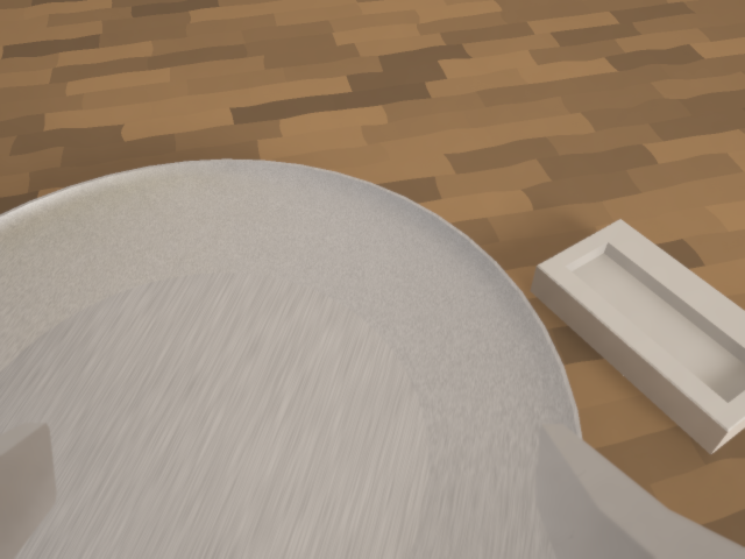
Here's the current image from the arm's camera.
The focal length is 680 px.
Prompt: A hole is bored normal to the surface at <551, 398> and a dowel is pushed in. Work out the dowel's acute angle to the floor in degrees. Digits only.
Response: 51

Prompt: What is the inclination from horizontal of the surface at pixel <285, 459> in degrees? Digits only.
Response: 0

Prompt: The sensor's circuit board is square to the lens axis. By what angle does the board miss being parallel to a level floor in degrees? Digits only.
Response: 42

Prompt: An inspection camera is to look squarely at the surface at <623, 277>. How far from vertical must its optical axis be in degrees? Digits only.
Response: 1

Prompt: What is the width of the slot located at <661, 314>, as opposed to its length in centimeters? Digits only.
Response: 2.2

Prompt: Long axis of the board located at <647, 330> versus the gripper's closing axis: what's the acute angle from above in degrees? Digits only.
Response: 56

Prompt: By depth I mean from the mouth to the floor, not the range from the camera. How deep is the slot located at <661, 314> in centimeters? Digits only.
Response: 0.6

